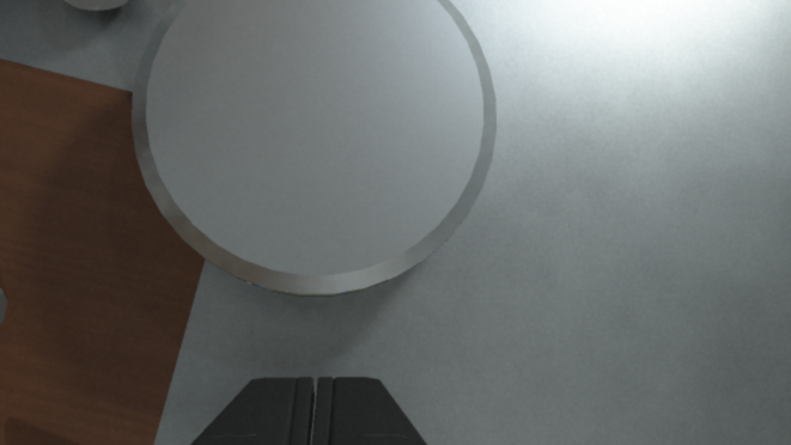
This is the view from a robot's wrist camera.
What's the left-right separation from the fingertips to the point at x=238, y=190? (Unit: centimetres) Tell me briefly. About 2 cm to the left, I think.
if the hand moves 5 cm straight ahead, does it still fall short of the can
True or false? true
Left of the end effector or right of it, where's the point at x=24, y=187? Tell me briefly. Going by the photo, left.
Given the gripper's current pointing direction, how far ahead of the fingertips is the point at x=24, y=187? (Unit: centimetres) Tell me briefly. 9 cm along the approach axis.
